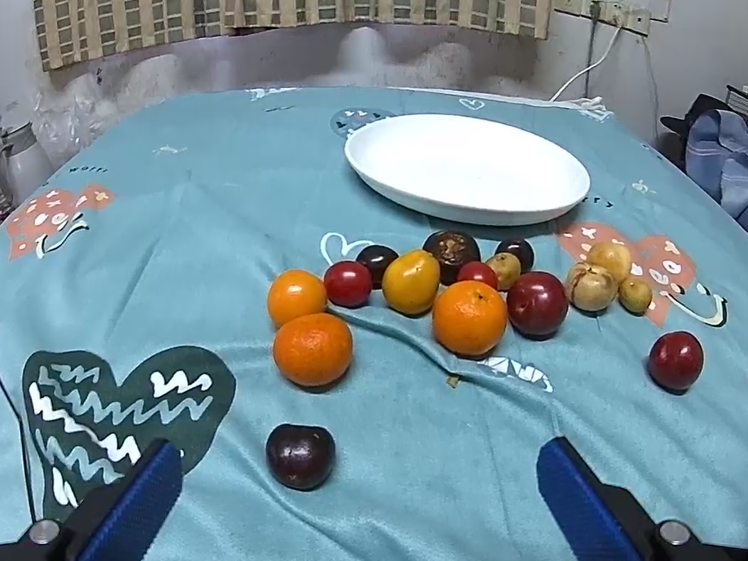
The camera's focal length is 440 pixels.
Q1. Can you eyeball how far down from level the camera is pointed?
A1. about 39°

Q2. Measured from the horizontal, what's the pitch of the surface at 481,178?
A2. about 1°

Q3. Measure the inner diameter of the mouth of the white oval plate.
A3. about 24.3 centimeters

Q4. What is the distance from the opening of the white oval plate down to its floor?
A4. about 2.8 centimeters

